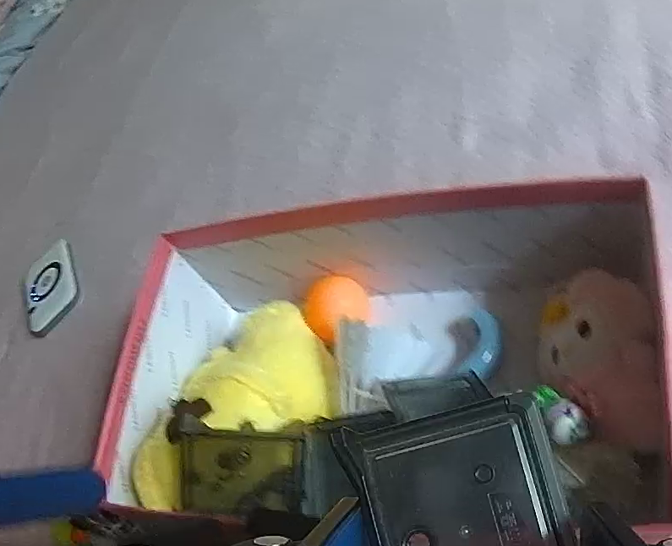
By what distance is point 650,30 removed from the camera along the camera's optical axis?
45.6 cm

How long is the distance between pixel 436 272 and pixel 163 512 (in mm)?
202

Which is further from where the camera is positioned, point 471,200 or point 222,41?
point 222,41

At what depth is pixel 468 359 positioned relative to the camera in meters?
0.335

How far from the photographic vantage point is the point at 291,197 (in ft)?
1.622

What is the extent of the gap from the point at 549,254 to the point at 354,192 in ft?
0.596

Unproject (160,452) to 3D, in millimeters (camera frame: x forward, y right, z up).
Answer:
(307, -93, -88)

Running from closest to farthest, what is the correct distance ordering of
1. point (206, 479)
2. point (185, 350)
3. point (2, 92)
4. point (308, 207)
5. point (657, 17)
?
point (206, 479), point (308, 207), point (185, 350), point (657, 17), point (2, 92)

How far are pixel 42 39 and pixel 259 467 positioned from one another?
1106 mm

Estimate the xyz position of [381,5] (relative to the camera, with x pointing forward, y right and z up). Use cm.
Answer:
(61.2, 3.5, 27.7)

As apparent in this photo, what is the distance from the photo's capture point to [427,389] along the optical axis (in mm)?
305

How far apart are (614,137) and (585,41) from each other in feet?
0.394

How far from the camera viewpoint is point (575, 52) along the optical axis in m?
0.470

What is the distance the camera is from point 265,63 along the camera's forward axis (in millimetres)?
625

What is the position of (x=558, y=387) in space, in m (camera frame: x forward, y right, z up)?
(0.282, 0.105, -0.054)

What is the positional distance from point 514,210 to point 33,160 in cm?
67.8

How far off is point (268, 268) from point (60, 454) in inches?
9.08

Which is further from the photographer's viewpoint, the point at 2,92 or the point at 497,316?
the point at 2,92

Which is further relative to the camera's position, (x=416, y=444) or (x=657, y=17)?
(x=657, y=17)

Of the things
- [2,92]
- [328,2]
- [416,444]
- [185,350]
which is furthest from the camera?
[2,92]

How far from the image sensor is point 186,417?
1.011ft

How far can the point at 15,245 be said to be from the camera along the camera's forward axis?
0.651 m

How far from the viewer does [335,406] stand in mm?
346
